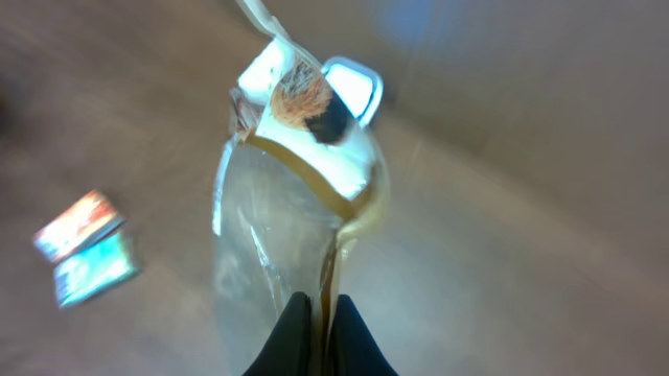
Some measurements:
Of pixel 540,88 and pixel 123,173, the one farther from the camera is pixel 123,173.
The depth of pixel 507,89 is 15.1 inches.
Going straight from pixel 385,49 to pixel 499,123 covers 6.9 inches.
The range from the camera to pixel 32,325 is 15.4 inches.
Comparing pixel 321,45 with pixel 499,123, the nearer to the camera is pixel 499,123.
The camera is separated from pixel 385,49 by 17.8 inches.
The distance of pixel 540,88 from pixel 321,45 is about 12.4 inches.
